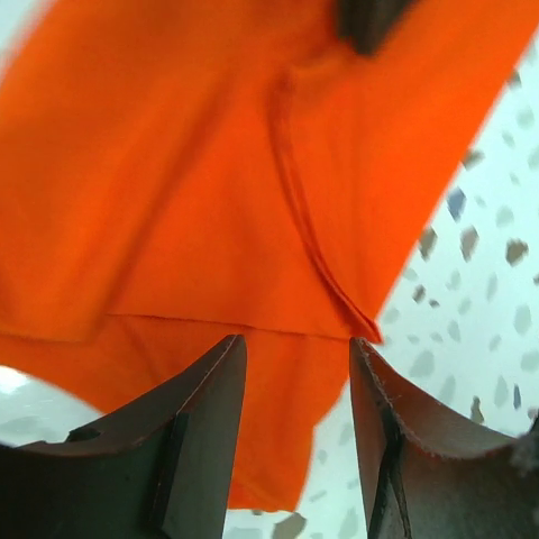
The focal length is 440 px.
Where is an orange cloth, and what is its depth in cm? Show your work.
Position in the image: (184, 173)
Opposite edges: (13, 62), (403, 260)
Apparent size = √((403 − 13)² + (260 − 62)²) = 437 px
Real size ≈ 21.4 cm
Distance from the camera = focal length × real size / apparent size = 440 × 21.4 / 437 = 21.5 cm
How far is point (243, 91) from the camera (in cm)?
21.9
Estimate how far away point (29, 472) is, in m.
0.04
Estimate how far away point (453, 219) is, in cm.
27.4
